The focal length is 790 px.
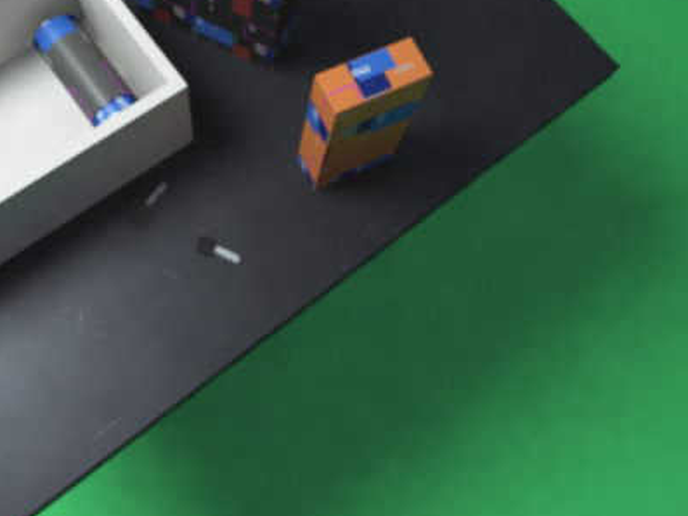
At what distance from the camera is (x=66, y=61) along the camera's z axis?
749 millimetres

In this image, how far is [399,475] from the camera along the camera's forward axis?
4.637 ft

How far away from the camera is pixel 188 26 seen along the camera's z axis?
821 mm

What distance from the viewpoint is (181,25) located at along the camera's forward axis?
82.4 cm

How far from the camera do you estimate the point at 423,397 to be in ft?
4.777

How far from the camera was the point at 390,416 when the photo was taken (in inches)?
56.63

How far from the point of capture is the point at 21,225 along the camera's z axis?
0.701 meters

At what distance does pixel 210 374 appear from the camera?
741 mm

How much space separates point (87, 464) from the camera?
70.4cm
